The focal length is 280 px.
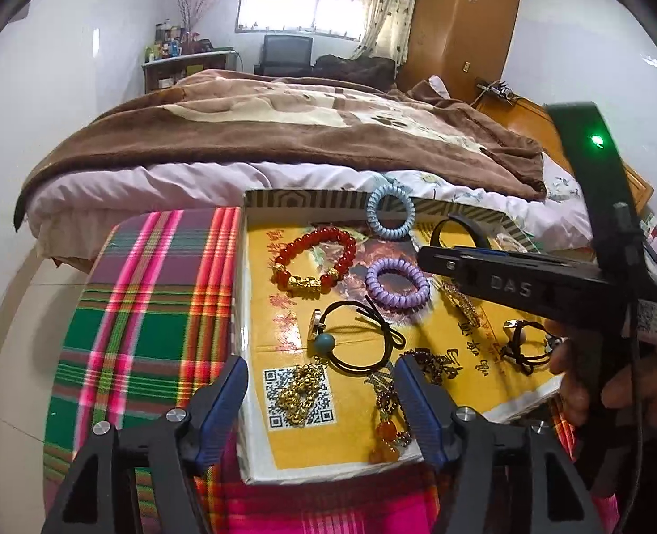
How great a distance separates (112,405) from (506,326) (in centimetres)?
31.0

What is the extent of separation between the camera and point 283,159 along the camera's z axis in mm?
479

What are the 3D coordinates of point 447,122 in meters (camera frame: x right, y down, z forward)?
(0.668, -0.823, 1.289)

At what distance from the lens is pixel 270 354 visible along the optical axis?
0.164m

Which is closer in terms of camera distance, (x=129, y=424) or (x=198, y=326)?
(x=129, y=424)

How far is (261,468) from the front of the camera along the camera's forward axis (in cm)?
11.3

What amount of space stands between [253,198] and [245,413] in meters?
0.184

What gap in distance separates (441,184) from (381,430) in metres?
0.516

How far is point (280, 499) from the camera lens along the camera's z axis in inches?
4.07

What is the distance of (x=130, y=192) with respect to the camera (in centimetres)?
36.5

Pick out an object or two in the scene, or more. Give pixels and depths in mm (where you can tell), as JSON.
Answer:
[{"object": "red bead bracelet", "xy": [315, 260]}, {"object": "gold chain", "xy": [302, 392]}, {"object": "yellow tray", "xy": [420, 209], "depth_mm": 289}, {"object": "blue coil band", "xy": [391, 209]}, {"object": "plaid cloth", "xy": [147, 314], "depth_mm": 168}, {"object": "teal bead", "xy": [324, 342], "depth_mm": 164}]

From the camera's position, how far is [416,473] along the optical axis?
0.398 ft

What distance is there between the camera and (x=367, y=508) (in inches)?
4.12

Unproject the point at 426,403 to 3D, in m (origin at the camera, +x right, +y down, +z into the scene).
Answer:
(0.032, 0.044, 0.078)

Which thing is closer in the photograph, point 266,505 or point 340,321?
point 266,505

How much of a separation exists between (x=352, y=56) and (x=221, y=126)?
6.908 feet

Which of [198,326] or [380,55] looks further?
[380,55]

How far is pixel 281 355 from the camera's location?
16.4 cm
